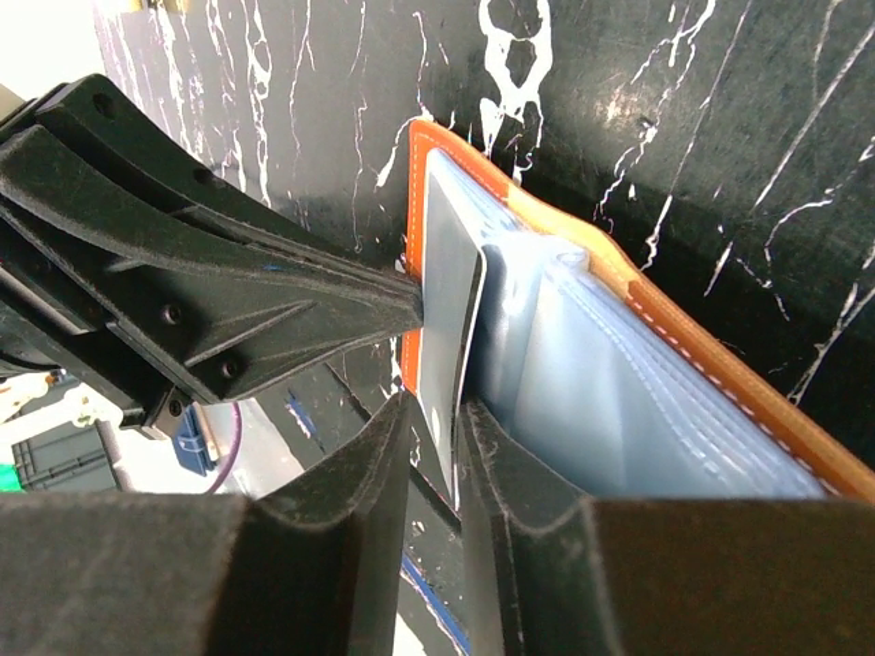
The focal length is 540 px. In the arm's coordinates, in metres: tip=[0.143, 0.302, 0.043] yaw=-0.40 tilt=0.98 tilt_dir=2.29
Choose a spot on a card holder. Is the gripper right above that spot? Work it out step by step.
Card holder: at (591, 368)
Going straight down, the gripper lands at: (451, 396)
Offset right in the picture ≈ 0.048 m
Offset up in the picture ≈ 0.035 m
Picture right, in the arm's axes = (cos(yaw), sin(yaw)) = (cos(-0.40), sin(-0.40)) = (0.921, -0.389)
Picture up, in the arm's axes = (-sin(yaw), cos(yaw)) = (0.389, 0.921)
Move = offset right × picture right + offset up × picture up = 0.048 × (0.921, -0.389) + 0.035 × (0.389, 0.921) = (0.058, 0.014) m
Target = tip + move = (0.143, 0.302) + (0.058, 0.014) = (0.201, 0.316) m
Distance to move = √(0.058² + 0.014²) = 0.060 m
Lined up (within 0.02 m)? 0.060 ≥ 0.02, so no
